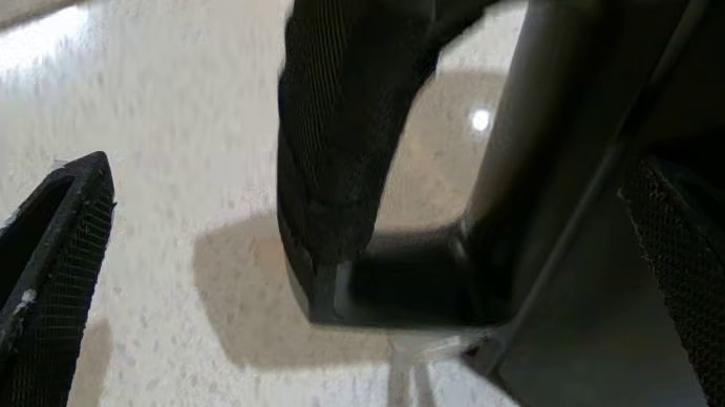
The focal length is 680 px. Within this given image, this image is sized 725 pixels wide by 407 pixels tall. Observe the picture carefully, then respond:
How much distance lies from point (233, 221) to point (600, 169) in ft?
0.540

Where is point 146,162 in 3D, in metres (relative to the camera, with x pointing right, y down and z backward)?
(-0.092, -0.018, -0.279)

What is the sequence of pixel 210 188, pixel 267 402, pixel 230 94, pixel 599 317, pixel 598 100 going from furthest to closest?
pixel 230 94
pixel 210 188
pixel 267 402
pixel 599 317
pixel 598 100

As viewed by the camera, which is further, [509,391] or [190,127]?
[190,127]

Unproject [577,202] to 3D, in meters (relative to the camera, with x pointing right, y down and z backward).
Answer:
(0.043, 0.000, -0.142)

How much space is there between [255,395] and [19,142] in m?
0.157

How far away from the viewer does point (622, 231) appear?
0.140 meters

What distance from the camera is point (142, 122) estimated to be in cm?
29.0

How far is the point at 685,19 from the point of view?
0.320ft

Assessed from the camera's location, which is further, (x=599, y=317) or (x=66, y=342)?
(x=599, y=317)

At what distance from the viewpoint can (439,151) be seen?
285 mm

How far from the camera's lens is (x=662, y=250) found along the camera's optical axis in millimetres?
110

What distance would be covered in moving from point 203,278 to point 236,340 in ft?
0.093

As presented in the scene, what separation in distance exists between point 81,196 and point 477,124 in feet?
0.714

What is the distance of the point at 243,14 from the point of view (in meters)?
0.326

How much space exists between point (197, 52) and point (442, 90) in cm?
11.4

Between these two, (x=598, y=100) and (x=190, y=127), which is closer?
(x=598, y=100)

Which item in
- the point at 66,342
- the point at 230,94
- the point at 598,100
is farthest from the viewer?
the point at 230,94

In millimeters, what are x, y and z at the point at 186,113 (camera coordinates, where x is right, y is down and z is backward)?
(-78, -40, -293)

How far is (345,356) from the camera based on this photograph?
234 millimetres

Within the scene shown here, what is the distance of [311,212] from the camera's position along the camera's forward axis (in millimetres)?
138

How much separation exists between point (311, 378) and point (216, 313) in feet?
0.138

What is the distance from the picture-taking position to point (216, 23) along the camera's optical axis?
0.322 meters
